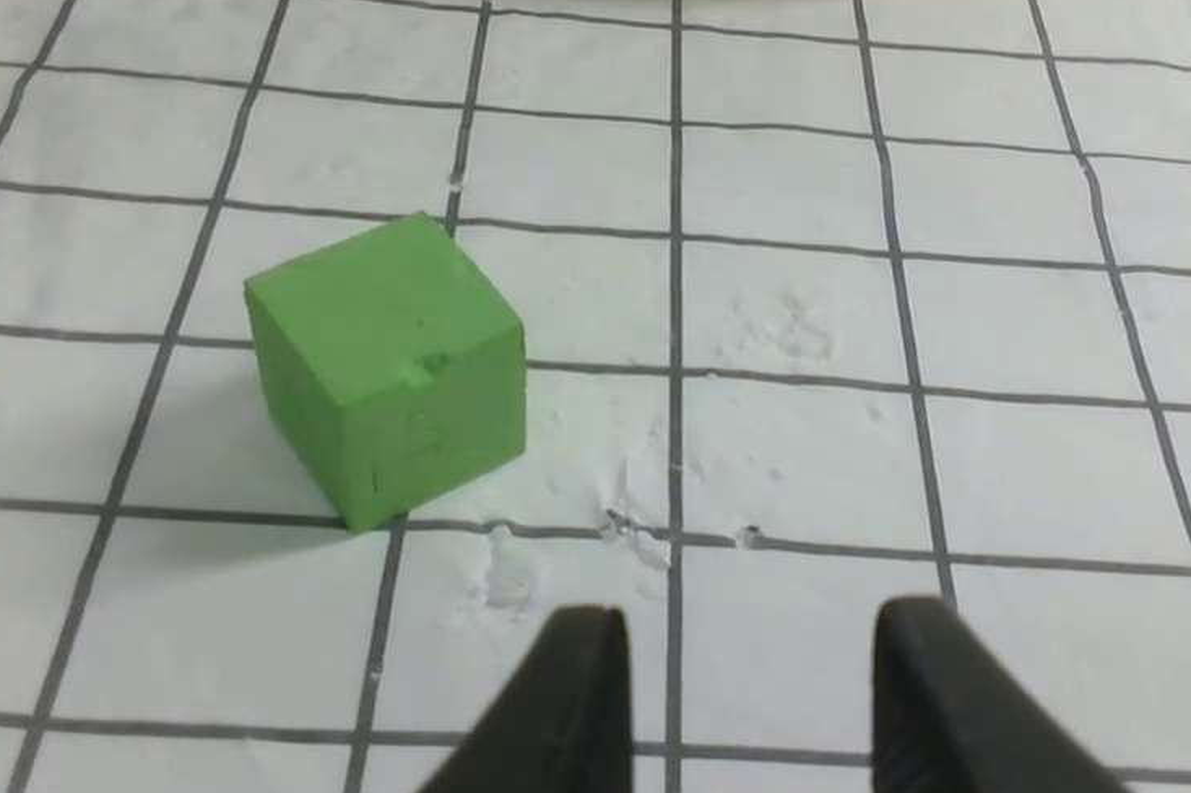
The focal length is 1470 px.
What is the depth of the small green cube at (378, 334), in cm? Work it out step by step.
True span ≈ 4.7 cm
Edge pixels: (333, 244), (455, 488)
Span in pixels = √((455 - 333)² + (488 - 244)²) = 273 px
Distance = focal length × true span / span in pixels = 1470 × 4.7 / 273 = 25.3 cm
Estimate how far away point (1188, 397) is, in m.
0.296
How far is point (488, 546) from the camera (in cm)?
25.3
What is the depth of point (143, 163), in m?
0.314
